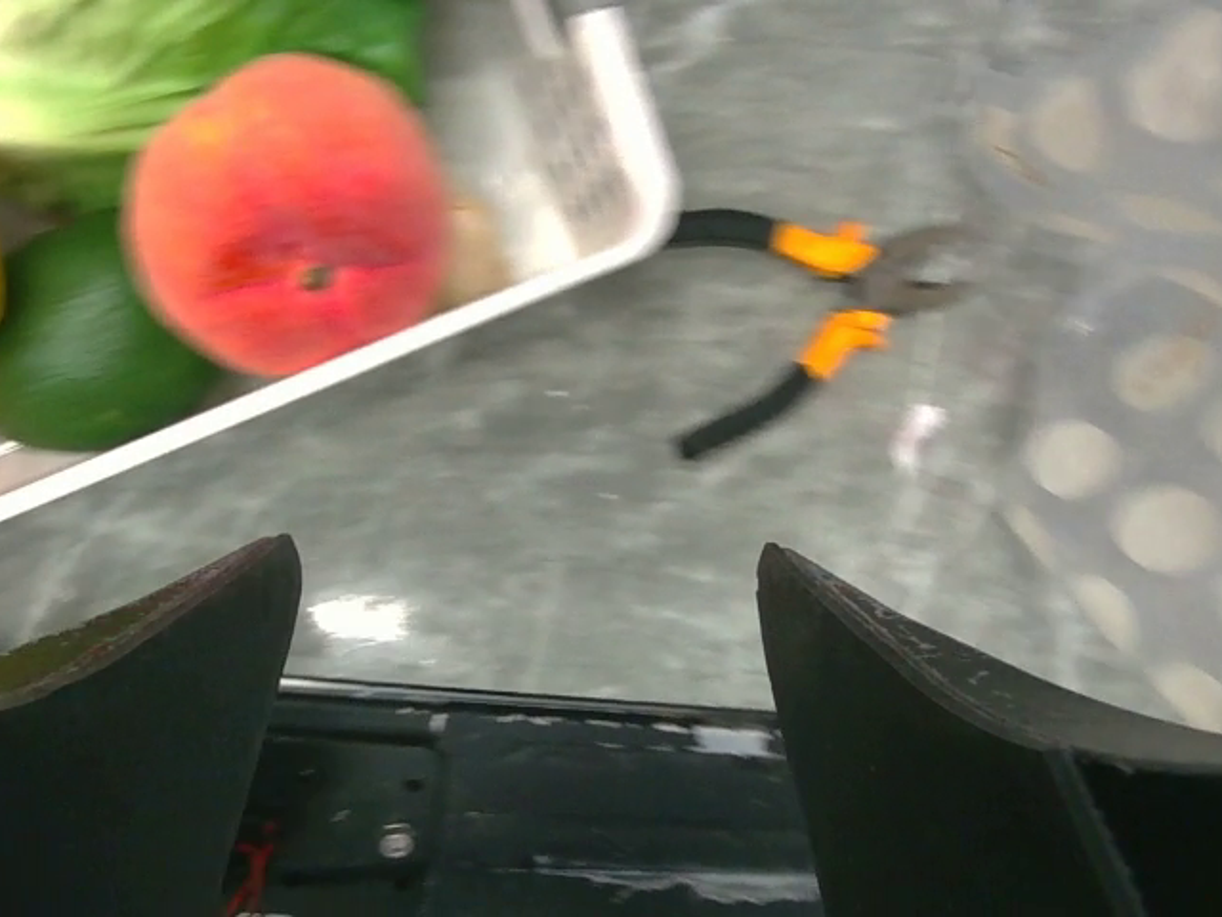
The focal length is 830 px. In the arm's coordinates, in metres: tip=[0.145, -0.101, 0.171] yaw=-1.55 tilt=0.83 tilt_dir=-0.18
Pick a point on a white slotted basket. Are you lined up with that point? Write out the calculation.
White slotted basket: pixel (543, 119)
Spot straight below the gripper: (451, 474)
Offset right in the image ≈ 0.029 m
Offset up in the image ≈ 0.122 m
Image right, in the arm's axes = (cos(yaw), sin(yaw)) = (cos(-1.55), sin(-1.55)) = (0.021, -1.000)
Image up, in the arm's axes = (-sin(yaw), cos(yaw)) = (1.000, 0.021)
Move = offset right · image right + offset up · image up = 0.029 · (0.021, -1.000) + 0.122 · (1.000, 0.021) = (0.123, -0.026) m
Goal = tip + move = (0.145, -0.101) + (0.123, -0.026) = (0.268, -0.127) m
Distance to move = √(0.123² + (-0.026)²) = 0.126 m
Lined up (within 0.02 m)? 0.126 ≥ 0.02, so no
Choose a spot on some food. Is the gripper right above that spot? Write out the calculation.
Food: pixel (285, 195)
Spot straight below the gripper: (451, 474)
Offset right in the image ≈ -0.046 m
Offset up in the image ≈ 0.075 m
Image right, in the arm's axes = (cos(yaw), sin(yaw)) = (cos(-1.55), sin(-1.55)) = (0.021, -1.000)
Image up, in the arm's axes = (-sin(yaw), cos(yaw)) = (1.000, 0.021)
Move = offset right · image right + offset up · image up = -0.046 · (0.021, -1.000) + 0.075 · (1.000, 0.021) = (0.074, 0.048) m
Goal = tip + move = (0.145, -0.101) + (0.074, 0.048) = (0.219, -0.053) m
Distance to move = √(0.074² + 0.048²) = 0.088 m
Lined up (within 0.02 m)? 0.088 ≥ 0.02, so no
